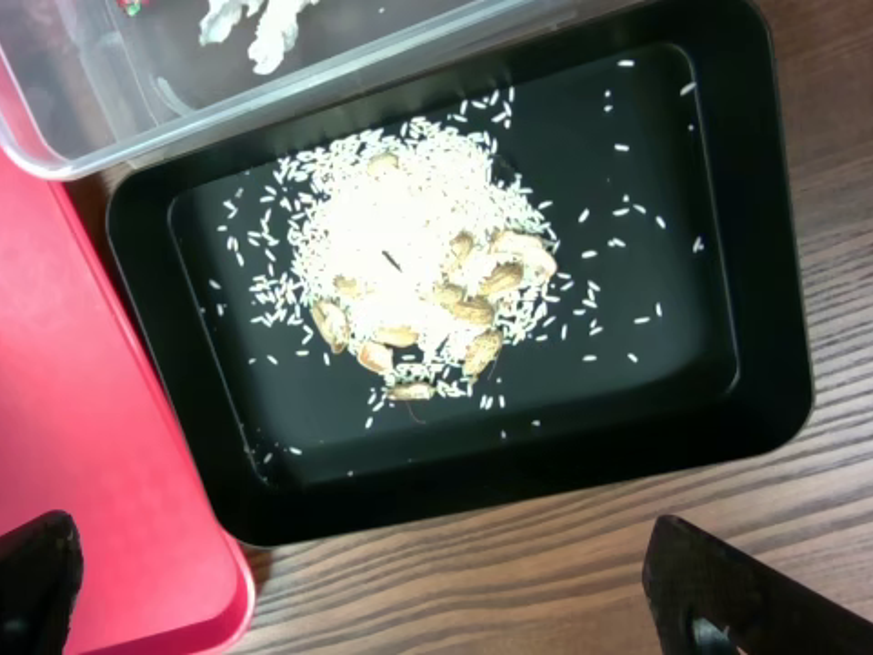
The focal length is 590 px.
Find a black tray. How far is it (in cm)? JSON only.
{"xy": [612, 419], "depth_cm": 28.6}
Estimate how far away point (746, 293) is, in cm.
25.6
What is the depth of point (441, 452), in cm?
30.2
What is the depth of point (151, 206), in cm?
27.7
